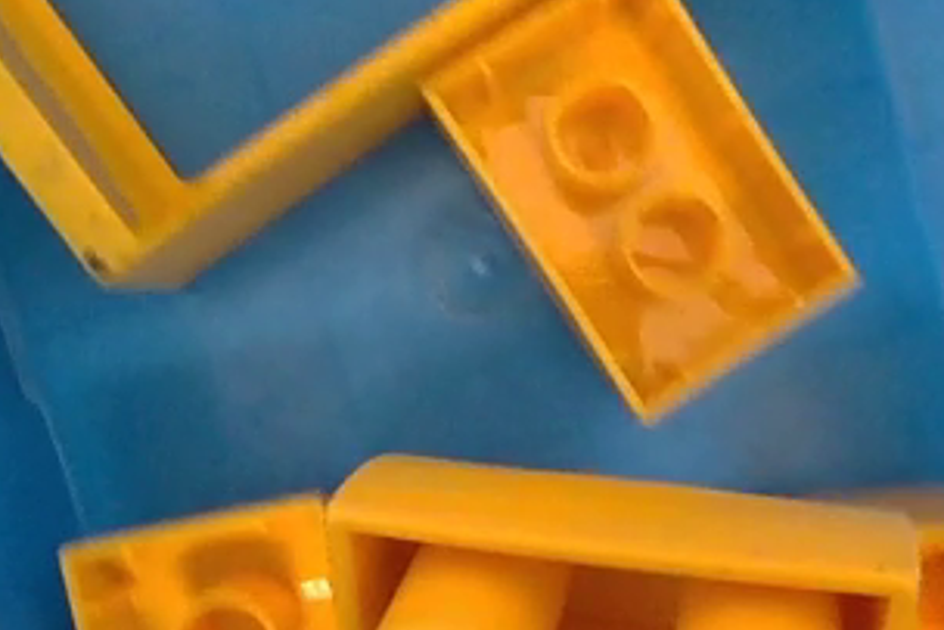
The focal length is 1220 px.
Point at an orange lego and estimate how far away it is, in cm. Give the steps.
Pixel: (597, 116)
Endpoints: (531, 15), (750, 354)
Apparent span = sqrt((750 - 531)^2 + (354 - 15)^2) = 404 px
Actual span: about 4.8 cm
Depth = focal length * actual span / apparent span = 1220 * 4.8 / 404 = 14.5 cm
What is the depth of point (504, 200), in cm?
14.4
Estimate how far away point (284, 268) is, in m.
0.17
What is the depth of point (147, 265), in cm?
14.1
